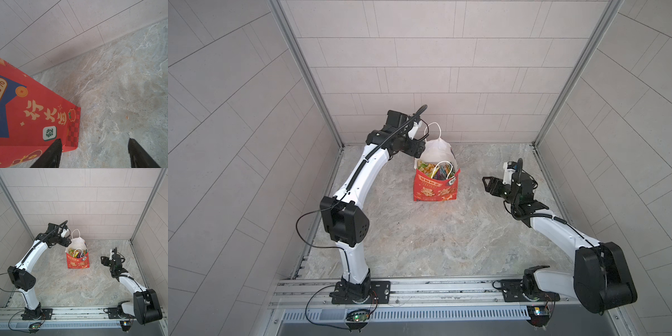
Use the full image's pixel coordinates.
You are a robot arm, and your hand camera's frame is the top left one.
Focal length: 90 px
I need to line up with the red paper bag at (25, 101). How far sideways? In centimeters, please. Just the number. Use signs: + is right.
-12.7
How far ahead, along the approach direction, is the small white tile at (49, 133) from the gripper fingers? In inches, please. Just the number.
3.2
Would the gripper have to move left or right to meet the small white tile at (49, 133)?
left
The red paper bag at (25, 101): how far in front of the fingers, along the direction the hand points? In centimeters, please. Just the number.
8.9
